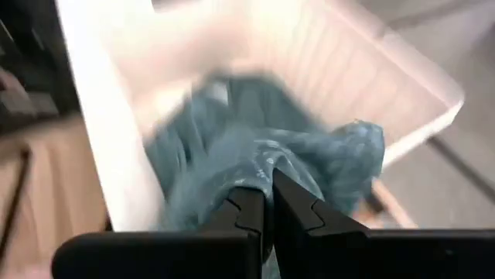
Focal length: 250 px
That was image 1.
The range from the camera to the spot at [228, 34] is 18.3 in.
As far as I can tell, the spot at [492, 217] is 51.6 in from the camera.
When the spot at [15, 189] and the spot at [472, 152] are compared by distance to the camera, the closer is the spot at [15, 189].
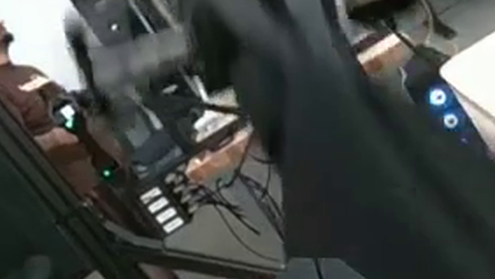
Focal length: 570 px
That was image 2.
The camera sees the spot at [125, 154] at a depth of 77.1 in.
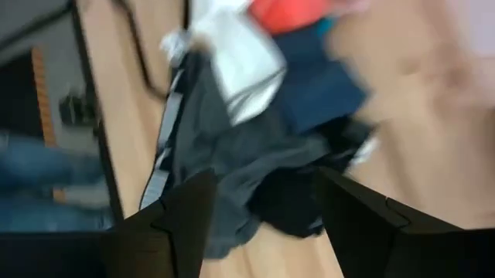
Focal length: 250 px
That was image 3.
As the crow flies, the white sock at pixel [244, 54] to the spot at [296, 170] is 6.2 in.
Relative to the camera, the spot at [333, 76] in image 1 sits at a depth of 13.5 in.
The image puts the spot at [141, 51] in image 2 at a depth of 11.2 in.
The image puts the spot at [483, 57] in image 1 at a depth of 80.3 in.
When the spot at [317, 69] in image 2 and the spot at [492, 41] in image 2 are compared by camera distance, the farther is the spot at [492, 41] in image 2.
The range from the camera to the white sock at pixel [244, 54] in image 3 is 12.3 in.
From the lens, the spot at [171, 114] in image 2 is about 75.7 in away.
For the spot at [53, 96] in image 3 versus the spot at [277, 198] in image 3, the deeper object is the spot at [53, 96] in image 3.
